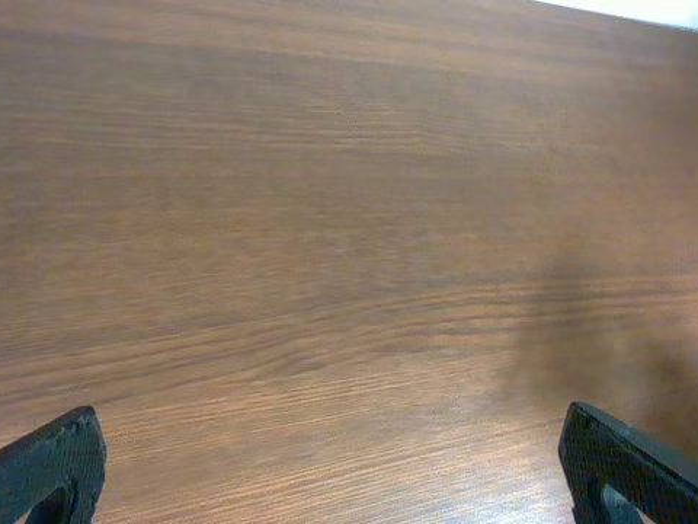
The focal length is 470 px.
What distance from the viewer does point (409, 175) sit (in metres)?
0.397

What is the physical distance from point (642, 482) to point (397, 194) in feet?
1.060

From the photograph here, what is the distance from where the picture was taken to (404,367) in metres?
0.315

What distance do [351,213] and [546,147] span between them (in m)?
0.245

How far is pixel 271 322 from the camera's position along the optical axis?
0.977ft

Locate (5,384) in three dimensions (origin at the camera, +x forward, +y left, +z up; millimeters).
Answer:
(233, 175, -63)

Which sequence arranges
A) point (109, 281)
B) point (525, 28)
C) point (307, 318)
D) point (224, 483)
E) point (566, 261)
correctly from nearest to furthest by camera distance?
point (224, 483)
point (109, 281)
point (307, 318)
point (566, 261)
point (525, 28)

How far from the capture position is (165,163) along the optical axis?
1.059 ft

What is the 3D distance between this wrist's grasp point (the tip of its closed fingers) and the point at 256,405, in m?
0.190

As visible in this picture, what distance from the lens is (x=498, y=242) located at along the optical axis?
39.7 centimetres

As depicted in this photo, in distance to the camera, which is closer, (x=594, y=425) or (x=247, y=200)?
(x=594, y=425)

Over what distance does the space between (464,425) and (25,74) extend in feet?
1.250

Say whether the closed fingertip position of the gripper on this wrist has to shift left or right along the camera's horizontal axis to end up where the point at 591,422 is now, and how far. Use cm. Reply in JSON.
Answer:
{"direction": "right", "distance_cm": 4.8}

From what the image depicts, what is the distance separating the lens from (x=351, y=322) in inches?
12.48

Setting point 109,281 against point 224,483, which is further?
point 109,281

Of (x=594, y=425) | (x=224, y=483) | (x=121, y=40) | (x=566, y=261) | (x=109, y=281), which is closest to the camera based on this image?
(x=594, y=425)

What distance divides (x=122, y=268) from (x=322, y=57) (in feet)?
0.864

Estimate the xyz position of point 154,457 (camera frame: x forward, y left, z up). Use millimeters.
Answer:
(242, 102, -102)

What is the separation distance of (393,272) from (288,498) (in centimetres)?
16.5

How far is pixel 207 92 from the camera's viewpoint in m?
0.363

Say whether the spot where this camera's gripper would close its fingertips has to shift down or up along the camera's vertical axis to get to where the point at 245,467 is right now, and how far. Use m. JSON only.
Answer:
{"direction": "down", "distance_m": 0.078}

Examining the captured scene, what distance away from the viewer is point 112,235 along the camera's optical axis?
288 mm

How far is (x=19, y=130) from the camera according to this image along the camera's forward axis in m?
0.297

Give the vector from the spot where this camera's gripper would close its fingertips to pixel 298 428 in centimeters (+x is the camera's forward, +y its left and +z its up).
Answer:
(17.9, 2.6, -6.3)

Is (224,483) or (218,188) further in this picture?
(218,188)

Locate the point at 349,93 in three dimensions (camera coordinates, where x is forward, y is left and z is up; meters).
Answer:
(0.417, 0.000, 0.148)

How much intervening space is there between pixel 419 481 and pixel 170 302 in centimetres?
18.5
